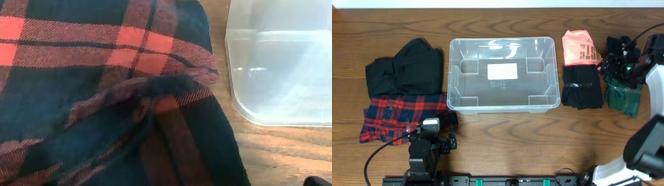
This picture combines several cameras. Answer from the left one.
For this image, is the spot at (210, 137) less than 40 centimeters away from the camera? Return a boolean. true
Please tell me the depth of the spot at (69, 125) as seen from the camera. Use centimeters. about 15.0 centimeters
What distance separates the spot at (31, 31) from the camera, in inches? about 6.6 inches
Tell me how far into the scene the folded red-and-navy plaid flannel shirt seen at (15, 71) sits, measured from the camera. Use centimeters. about 16.0 centimeters
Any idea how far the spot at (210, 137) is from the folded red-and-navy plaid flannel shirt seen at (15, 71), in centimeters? about 10.4 centimeters
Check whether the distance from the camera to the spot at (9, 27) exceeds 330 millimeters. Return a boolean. false
